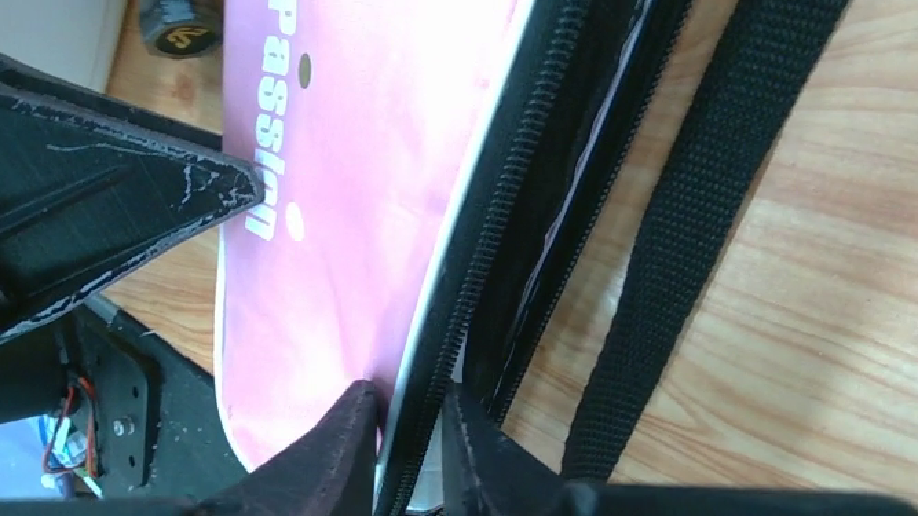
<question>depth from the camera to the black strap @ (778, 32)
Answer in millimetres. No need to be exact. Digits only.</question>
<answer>113</answer>
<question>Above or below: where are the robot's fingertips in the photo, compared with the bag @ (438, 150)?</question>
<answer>below</answer>
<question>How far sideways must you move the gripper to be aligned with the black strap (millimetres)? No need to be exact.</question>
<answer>77 right</answer>
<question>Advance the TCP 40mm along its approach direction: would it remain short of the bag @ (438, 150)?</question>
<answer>no</answer>
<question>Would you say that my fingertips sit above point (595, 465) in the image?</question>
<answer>yes</answer>
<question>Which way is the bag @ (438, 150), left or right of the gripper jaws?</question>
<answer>right</answer>
